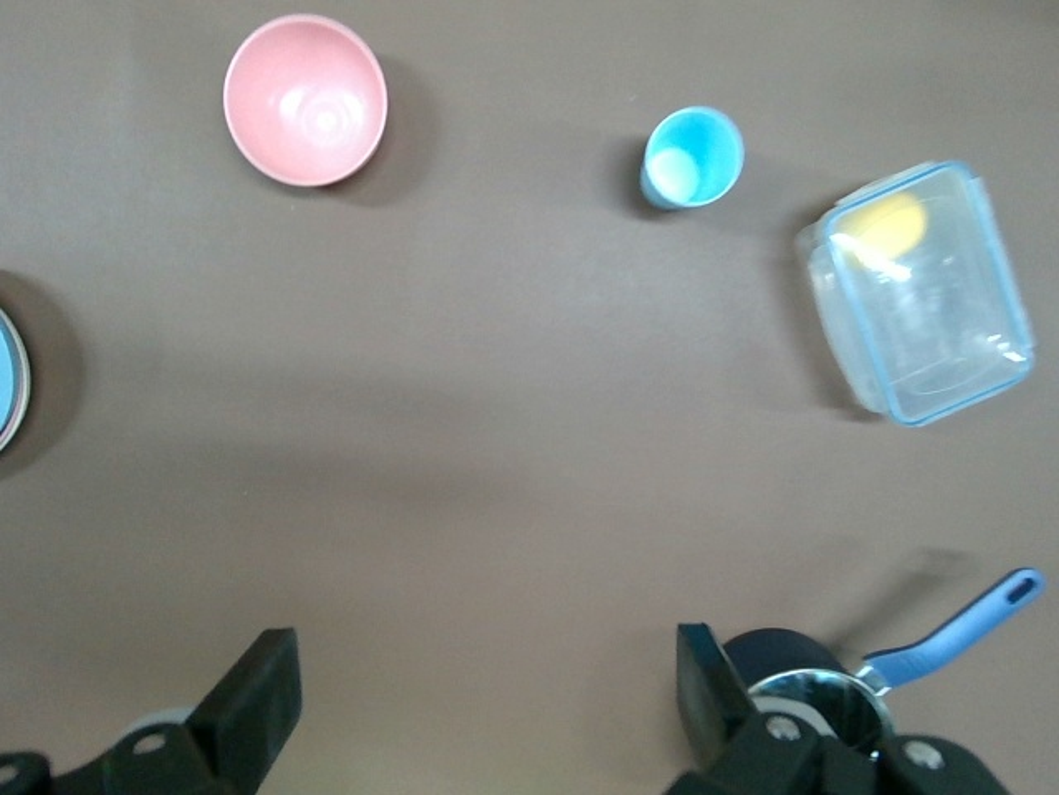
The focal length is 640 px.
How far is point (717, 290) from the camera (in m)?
0.606
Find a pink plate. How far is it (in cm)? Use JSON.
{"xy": [303, 83], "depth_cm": 56.6}
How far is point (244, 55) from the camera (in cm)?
53.5
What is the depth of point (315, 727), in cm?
64.6
